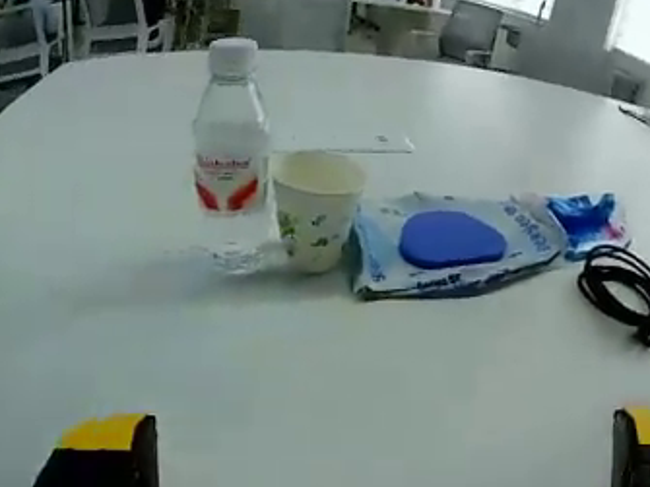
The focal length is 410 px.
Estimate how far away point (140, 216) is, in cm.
34.5
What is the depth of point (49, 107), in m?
0.526
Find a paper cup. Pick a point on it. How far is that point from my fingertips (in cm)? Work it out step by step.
Where the fingertips would meet: pixel (377, 395), depth ≈ 12.4 cm
Paper cup: pixel (319, 185), depth ≈ 30.4 cm
Ahead = object depth − fingertip depth = 30.4 − 12.4 = 18.0 cm
Right of the fingertips ≈ -4.7 cm
Down from the fingertips ≈ -9.0 cm
Total distance = √(ahead² + right² + down²) = √(18.0² + (-4.7)² + (-9.0)²) = 20.7 cm
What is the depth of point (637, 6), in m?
2.038
